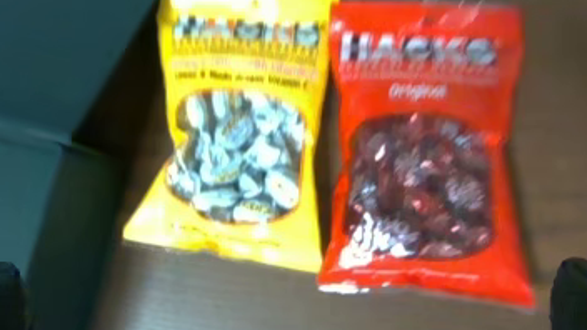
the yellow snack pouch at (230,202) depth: 12.0 in.
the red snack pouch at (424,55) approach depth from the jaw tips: 8.8 in.
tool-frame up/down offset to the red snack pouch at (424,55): 1.2 in down.
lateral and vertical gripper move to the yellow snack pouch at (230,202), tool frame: 1.1 in to the left, then 4.1 in down.
